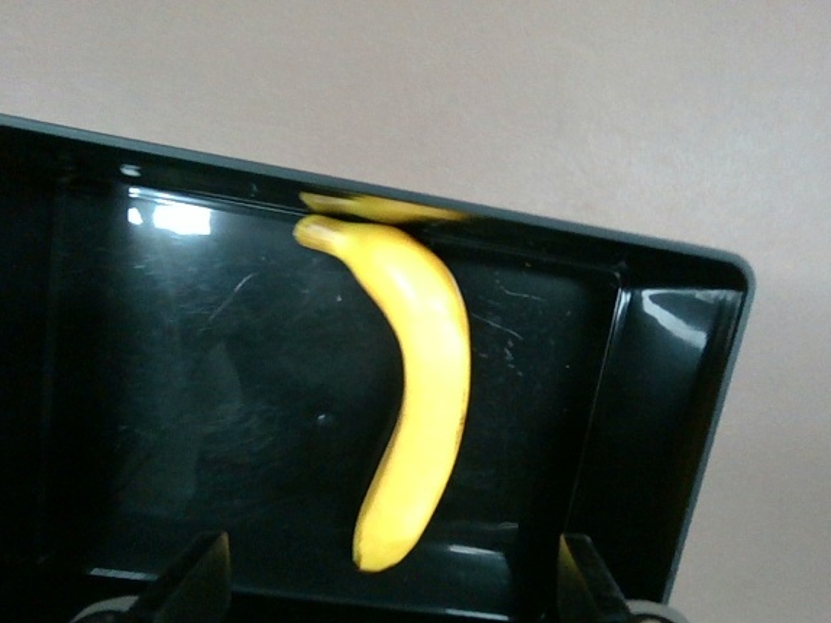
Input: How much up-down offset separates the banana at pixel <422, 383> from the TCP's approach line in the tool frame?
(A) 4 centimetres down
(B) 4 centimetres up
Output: B
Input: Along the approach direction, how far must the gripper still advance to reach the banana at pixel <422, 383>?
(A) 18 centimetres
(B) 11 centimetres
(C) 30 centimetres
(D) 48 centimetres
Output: B
